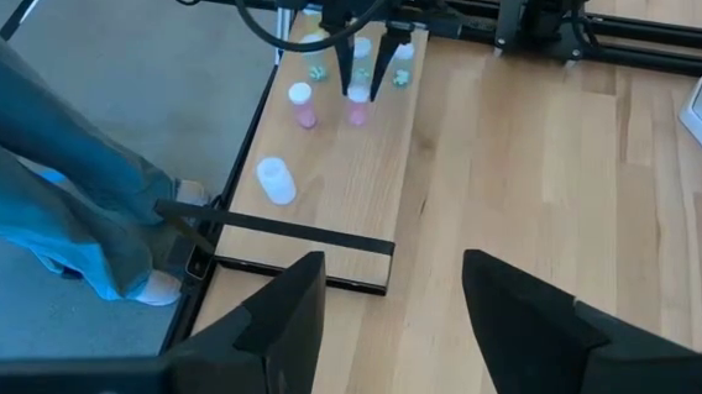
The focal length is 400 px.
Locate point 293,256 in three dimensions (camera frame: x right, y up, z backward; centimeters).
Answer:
(-6.4, -6.6, -45.0)

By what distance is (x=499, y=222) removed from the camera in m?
0.498

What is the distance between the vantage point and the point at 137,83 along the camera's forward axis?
1.741 meters

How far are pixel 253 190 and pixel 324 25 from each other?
20.7cm

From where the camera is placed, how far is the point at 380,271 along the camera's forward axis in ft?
1.434

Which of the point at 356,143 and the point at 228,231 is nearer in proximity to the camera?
the point at 228,231

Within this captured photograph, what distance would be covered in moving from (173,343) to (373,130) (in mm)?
350

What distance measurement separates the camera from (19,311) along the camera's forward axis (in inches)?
53.69

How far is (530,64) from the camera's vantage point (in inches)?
23.38

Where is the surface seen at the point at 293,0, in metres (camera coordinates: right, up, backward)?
(-0.055, 0.190, -0.386)

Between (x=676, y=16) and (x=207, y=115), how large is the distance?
151.9cm

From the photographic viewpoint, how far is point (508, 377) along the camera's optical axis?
0.275 feet

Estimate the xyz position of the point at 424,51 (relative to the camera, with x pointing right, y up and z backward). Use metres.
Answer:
(0.105, 0.208, -0.564)

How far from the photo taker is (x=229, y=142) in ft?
5.204

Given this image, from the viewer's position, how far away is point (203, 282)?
48.7 cm

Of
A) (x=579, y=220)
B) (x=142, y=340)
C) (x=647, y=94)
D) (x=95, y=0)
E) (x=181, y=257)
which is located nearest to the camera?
(x=181, y=257)

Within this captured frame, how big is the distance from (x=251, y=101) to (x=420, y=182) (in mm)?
1292

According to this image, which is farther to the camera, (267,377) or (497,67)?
(497,67)

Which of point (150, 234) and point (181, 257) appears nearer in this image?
point (181, 257)

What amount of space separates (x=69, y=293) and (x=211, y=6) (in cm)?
137.8

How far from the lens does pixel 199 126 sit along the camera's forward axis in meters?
1.628

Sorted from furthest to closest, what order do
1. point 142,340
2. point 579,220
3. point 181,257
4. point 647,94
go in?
point 142,340 > point 647,94 > point 579,220 > point 181,257

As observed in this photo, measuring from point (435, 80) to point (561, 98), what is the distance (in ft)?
0.602
